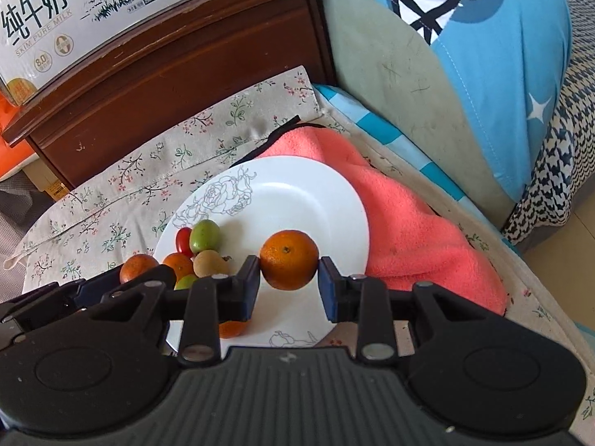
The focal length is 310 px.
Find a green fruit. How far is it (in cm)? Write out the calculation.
Location: (205, 234)
Endpoints: (189, 236), (220, 236)
Apparent span = 220 - 189 = 31 px
True span ≈ 2.8 cm
Depth = focal length * true span / apparent span = 310 * 2.8 / 31 = 28.0 cm
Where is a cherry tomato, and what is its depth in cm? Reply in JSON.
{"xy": [183, 234], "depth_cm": 27.3}
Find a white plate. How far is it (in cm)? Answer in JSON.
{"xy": [260, 197], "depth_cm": 29.2}
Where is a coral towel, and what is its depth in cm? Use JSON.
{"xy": [413, 244], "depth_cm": 20.8}
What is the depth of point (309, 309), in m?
0.200
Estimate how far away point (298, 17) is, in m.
0.359
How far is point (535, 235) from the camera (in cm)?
34.1
